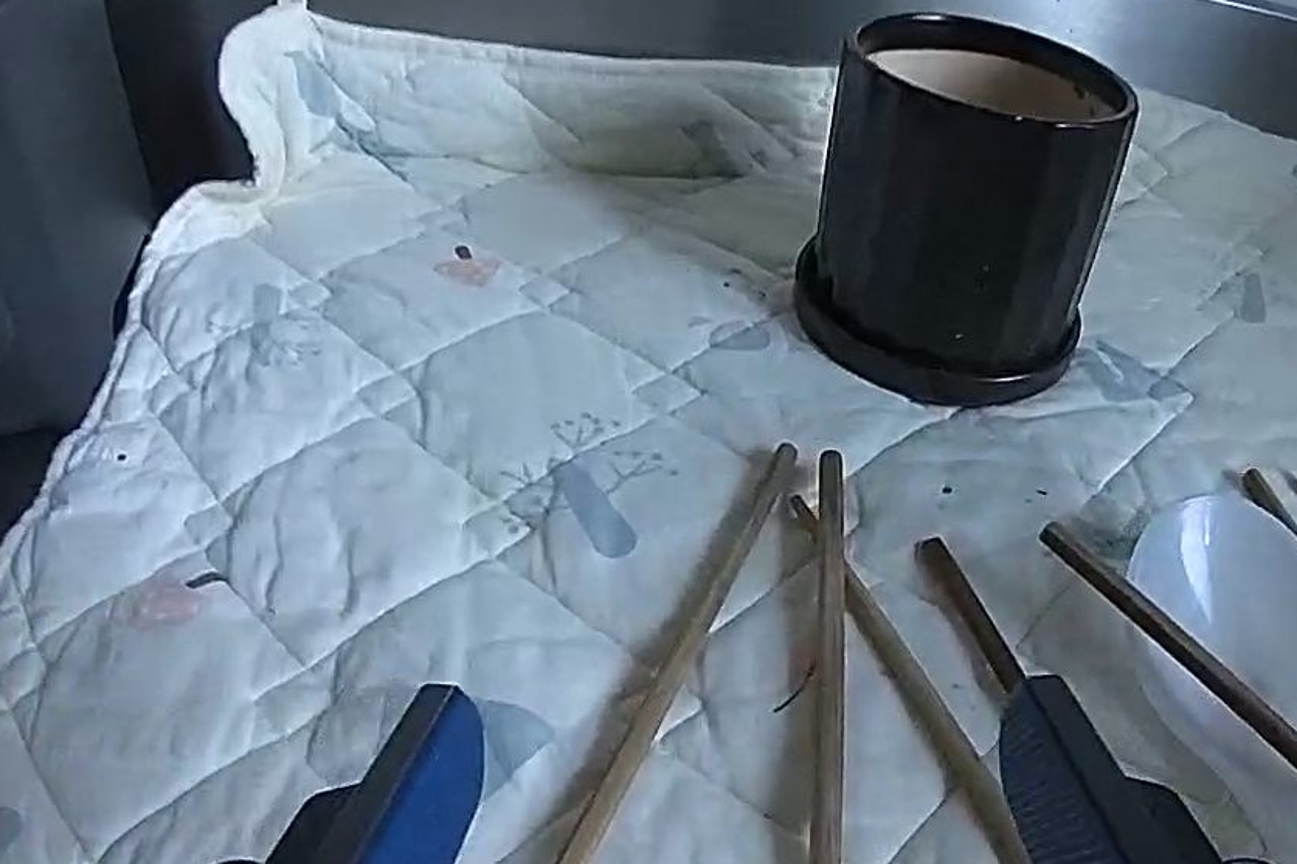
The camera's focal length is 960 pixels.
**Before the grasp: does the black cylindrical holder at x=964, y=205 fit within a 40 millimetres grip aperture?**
no

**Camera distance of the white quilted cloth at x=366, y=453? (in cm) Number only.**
29.5

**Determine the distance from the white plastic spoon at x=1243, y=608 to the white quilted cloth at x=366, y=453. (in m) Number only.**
0.282

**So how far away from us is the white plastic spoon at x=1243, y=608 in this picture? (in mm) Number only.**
261

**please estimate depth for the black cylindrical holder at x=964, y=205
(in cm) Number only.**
29.1

